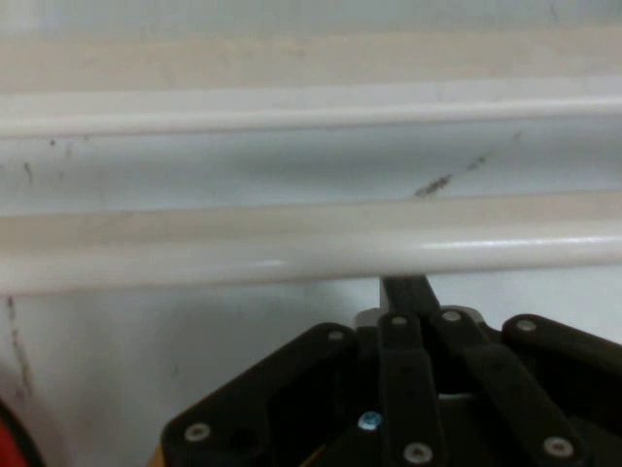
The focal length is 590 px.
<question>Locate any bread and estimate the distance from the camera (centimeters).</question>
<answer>I can't spot any bread.</answer>
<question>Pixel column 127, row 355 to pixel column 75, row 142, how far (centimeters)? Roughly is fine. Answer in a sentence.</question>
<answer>It comes to 10 centimetres.</answer>
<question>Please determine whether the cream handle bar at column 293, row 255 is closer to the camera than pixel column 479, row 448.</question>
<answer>no</answer>
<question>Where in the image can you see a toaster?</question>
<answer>I can't spot any toaster.</answer>
